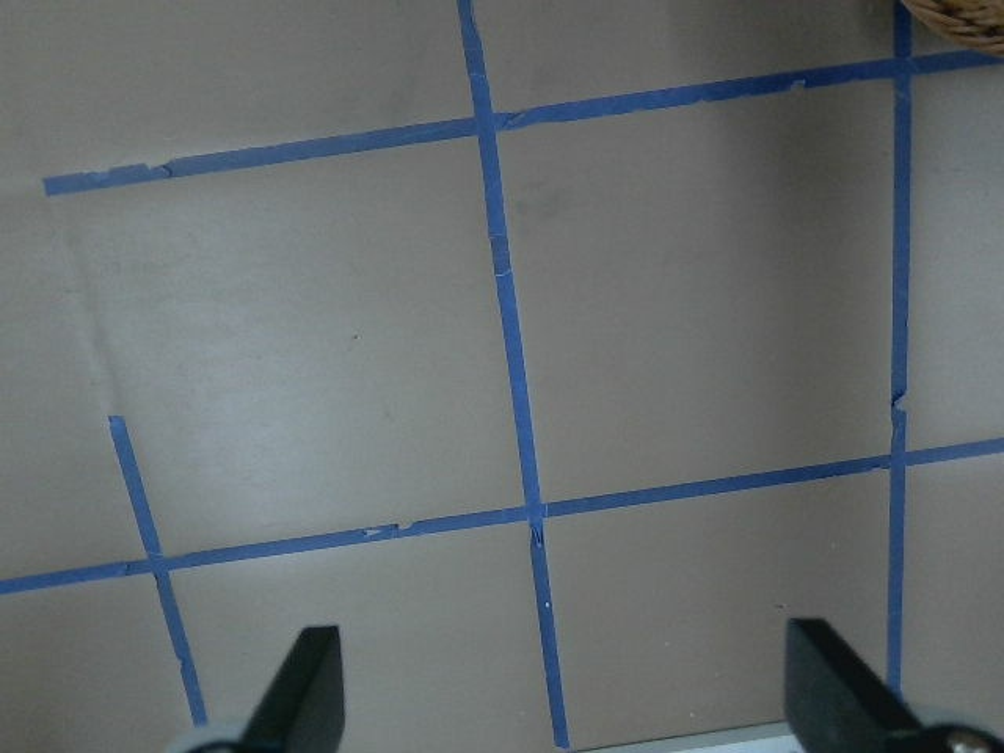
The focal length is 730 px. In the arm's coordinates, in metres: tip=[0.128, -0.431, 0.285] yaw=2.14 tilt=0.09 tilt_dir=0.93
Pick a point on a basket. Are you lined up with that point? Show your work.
Basket: pixel (974, 32)
Going straight down, the gripper lands at: (509, 378)
Error right in the picture: about 0.216 m
Error up in the picture: about 0.174 m
Picture right, in the arm's axes = (cos(yaw), sin(yaw)) = (cos(2.14), sin(2.14)) = (-0.539, 0.842)
Picture up, in the arm's axes = (-sin(yaw), cos(yaw)) = (-0.842, -0.539)
Move = error right * picture right + error up * picture up = 0.216 * (-0.539, 0.842) + 0.174 * (-0.842, -0.539) = (-0.263, 0.088) m
New position = tip + move = (0.128, -0.431) + (-0.263, 0.088) = (-0.135, -0.343) m
Distance to move = sqrt((-0.263)^2 + 0.088^2) = 0.277 m
Lined up (within 0.02 m)? 0.277 >= 0.02, so no
